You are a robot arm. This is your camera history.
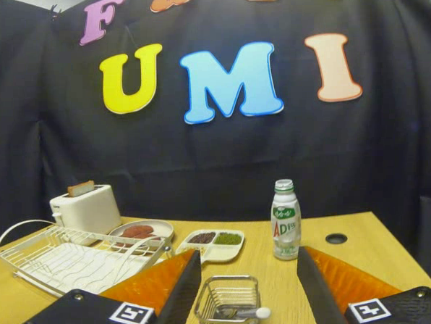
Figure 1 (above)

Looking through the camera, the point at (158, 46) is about 82.4 cm away.
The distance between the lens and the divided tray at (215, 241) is 57.0 cm.
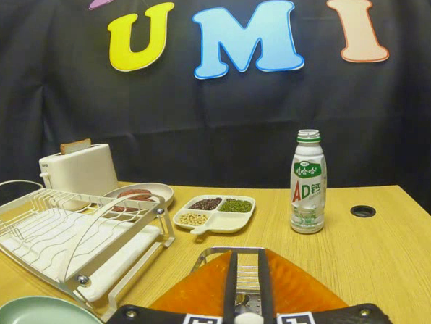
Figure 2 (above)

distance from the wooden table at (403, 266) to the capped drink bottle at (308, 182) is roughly 21.7 cm
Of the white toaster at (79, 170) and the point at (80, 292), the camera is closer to the point at (80, 292).
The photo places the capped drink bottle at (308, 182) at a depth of 35.0 cm.
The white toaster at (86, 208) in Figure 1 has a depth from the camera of 60.9 cm.
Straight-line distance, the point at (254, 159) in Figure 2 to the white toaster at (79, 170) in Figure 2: 51.1 cm.
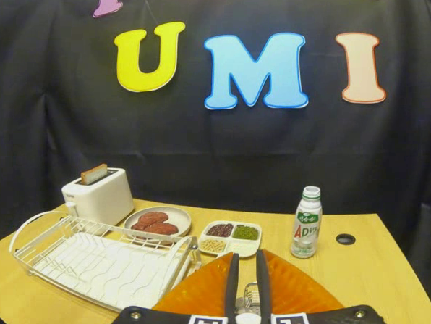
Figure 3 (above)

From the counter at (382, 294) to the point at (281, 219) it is 41.2 cm.
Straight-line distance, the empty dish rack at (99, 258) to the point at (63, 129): 75.8 cm.
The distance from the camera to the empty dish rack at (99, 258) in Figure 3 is 48.4 cm.
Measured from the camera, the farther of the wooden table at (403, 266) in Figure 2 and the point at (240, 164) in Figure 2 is the point at (240, 164) in Figure 2.
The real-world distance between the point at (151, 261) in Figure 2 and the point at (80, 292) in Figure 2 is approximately 13.8 cm.
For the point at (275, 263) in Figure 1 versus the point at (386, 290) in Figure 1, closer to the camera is the point at (386, 290) in Figure 1.
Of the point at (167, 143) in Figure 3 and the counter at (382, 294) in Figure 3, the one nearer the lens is the counter at (382, 294) in Figure 3.
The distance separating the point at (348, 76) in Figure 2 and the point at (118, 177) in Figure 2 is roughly 90.9 cm.
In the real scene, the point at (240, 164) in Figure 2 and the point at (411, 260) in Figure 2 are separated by 57.3 cm, point to point.
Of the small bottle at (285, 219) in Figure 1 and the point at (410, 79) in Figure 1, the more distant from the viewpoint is the point at (410, 79) in Figure 1.
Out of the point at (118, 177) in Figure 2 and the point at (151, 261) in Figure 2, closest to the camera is the point at (151, 261) in Figure 2.
